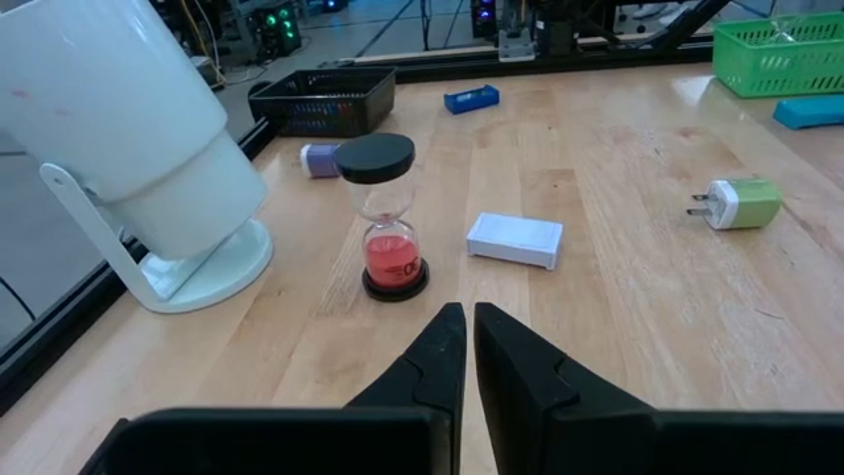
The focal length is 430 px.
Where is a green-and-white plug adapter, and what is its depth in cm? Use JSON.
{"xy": [743, 202], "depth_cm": 27.6}
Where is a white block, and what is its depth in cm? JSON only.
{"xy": [511, 238], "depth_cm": 29.1}
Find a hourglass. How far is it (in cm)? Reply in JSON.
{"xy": [373, 158], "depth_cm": 22.9}
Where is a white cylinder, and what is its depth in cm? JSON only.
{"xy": [112, 112], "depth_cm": 21.8}
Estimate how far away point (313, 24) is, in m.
4.64
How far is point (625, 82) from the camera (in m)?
0.54
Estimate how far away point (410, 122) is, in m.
0.52
